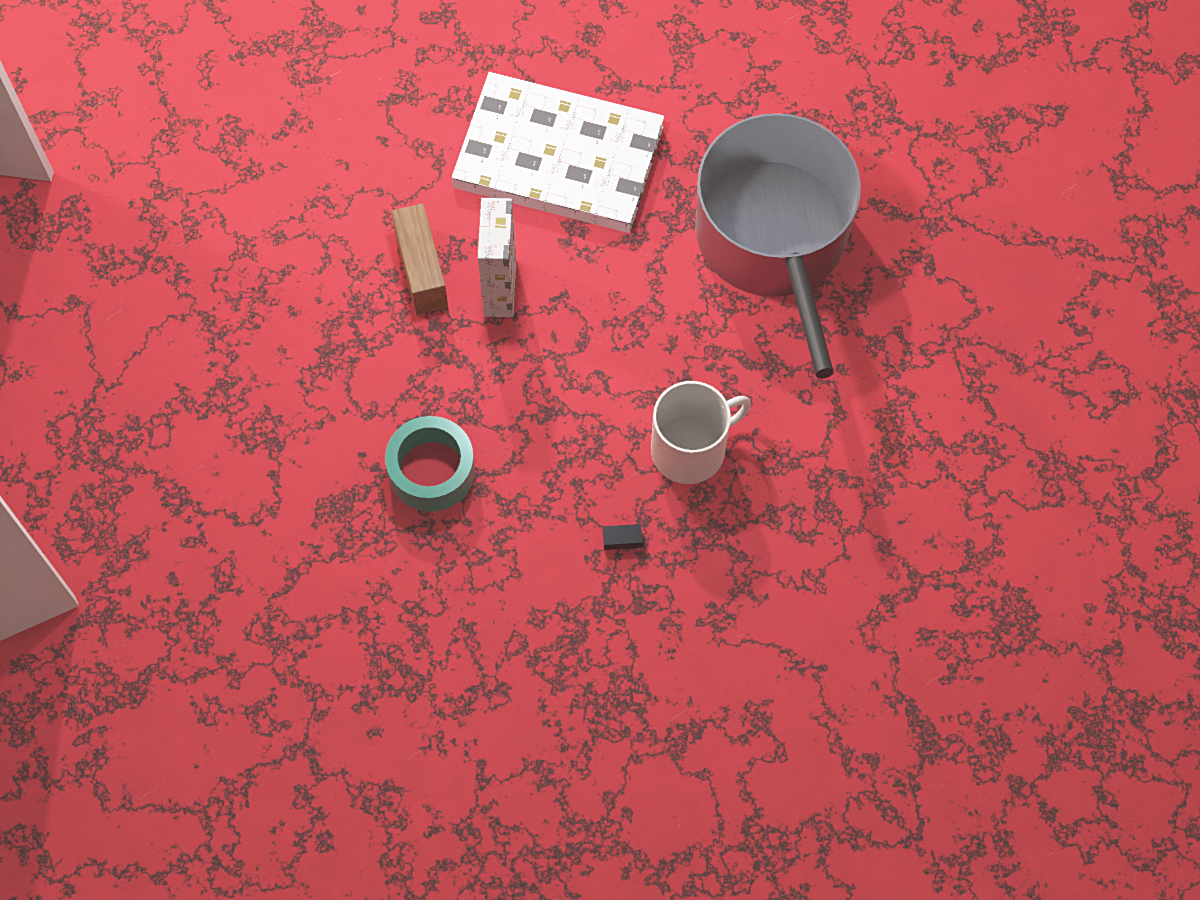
What's the camera depth reading for the mug seen at 692,430? Tell me briefly.
About 2.56 m.

Can you tell how far the surface at 238,439 is from the camera? Answer in a sentence.
The camera is 2.56 m from the surface at 238,439.

Roughly how far is the block seen at 419,259 from the surface at 431,206 in the actual scene? Tell me briefly.
0.12 m

What depth would a depth sensor at the camera report for the block seen at 419,259? Tell me briefly.
Maybe 2.58 m.

the depth at the pot seen at 778,212? Tell me briefly.
2.67 m or so.

Checking: how far is the surface at 408,238 from my camera right now? Tell me briefly.
2.59 m.

